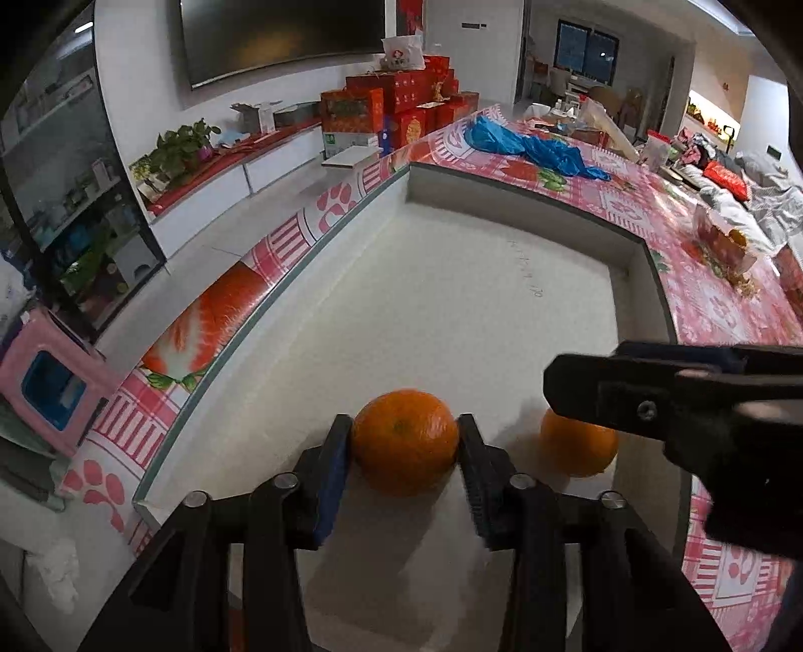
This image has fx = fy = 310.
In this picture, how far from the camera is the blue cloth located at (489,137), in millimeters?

348 mm

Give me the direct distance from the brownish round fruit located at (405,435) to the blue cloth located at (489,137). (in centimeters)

41.9 cm

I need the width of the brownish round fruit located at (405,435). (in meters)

0.037 m

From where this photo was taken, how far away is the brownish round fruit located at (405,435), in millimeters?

97 mm

